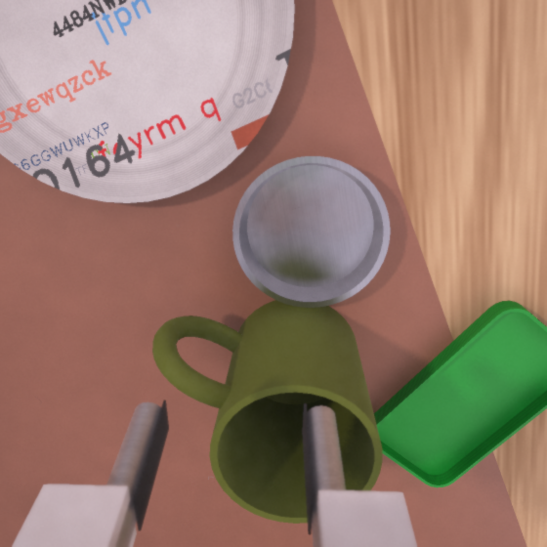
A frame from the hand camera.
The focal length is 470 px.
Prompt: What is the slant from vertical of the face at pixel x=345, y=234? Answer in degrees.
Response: 90

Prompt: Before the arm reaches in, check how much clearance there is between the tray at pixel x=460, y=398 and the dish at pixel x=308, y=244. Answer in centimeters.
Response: 6.2

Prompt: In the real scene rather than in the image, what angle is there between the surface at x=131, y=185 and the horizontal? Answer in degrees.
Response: 25

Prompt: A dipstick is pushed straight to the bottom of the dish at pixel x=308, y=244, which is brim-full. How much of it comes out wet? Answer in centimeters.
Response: 1.2

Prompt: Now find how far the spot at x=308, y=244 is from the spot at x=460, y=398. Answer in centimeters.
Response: 12.2

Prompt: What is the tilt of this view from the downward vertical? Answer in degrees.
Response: 21

